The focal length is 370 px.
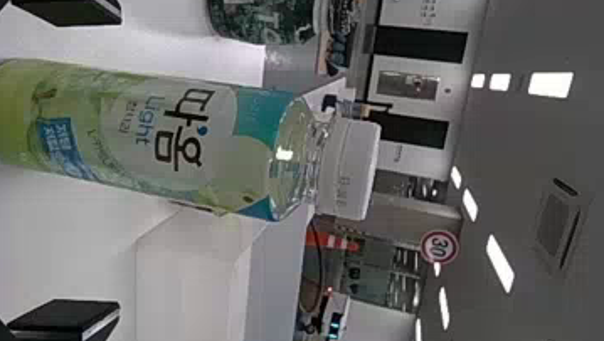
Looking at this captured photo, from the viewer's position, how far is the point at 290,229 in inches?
21.41

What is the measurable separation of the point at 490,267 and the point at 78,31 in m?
5.891

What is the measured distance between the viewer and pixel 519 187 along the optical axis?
4.673 metres

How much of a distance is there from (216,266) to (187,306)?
0.161ft

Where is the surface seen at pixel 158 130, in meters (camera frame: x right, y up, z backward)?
(-0.055, 0.016, -0.139)

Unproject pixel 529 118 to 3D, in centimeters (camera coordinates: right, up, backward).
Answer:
(291.9, 67.4, -465.3)

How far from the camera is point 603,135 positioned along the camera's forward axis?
313.3 centimetres

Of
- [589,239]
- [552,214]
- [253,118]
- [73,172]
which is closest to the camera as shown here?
[253,118]

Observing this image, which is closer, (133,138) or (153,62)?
(133,138)

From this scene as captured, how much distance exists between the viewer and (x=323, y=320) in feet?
21.264

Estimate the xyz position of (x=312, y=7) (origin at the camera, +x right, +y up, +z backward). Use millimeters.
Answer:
(9, 146, -321)

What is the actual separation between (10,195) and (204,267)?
0.462 feet

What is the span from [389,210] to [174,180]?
23.395ft

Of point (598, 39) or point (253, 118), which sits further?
point (598, 39)

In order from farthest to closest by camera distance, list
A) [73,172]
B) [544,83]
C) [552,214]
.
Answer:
[544,83], [552,214], [73,172]

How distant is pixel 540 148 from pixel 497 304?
6.856 feet

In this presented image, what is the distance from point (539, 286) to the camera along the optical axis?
379.7 centimetres

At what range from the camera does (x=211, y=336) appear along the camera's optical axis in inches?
11.96

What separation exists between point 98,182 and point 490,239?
19.544 feet

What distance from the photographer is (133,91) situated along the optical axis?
14.7cm

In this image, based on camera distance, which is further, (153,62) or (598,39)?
(598,39)

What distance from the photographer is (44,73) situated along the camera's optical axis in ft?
0.521

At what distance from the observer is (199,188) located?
14.1 cm
